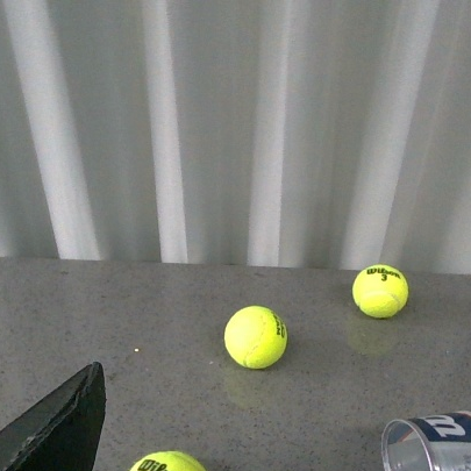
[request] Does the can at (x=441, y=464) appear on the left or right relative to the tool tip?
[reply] Looks like right.
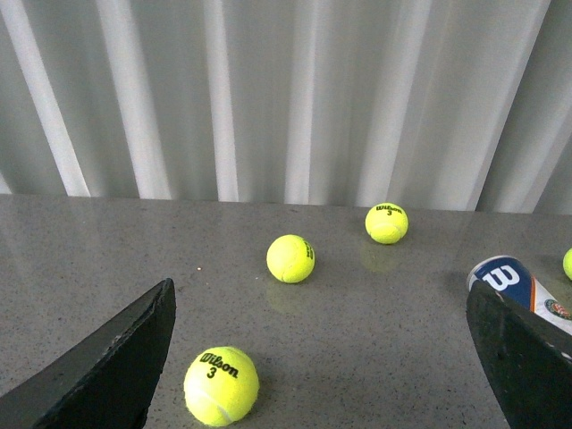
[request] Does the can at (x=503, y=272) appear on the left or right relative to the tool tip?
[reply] Looks like right.
